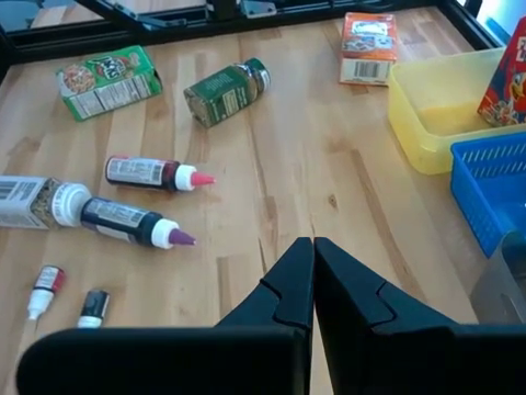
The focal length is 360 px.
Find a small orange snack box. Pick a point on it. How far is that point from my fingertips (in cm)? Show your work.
Where the fingertips would meet: at (319, 256), depth: about 10.9 cm
Small orange snack box: at (368, 47), depth: about 47.4 cm
Forward = object depth - fingertip depth = 47.4 - 10.9 = 36.5 cm
Right of the fingertips: about 10.2 cm
Down from the fingertips: about -21.6 cm
Distance = sqrt(forward^2 + right^2 + down^2) = sqrt(36.5^2 + 10.2^2 + (-21.6)^2) = 43.6 cm
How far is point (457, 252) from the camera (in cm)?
34.0
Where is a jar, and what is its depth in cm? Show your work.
Pixel: (27, 202)
Opposite edges: (26, 228), (29, 176)
Size in the image = sqrt((29 - 26)^2 + (228 - 176)^2) = 52 px
Physical size: about 5.4 cm
Depth = focal length * physical size / size in the image = 360 * 5.4 / 52 = 37.4 cm
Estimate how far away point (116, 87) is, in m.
0.47
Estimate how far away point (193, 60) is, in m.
0.56
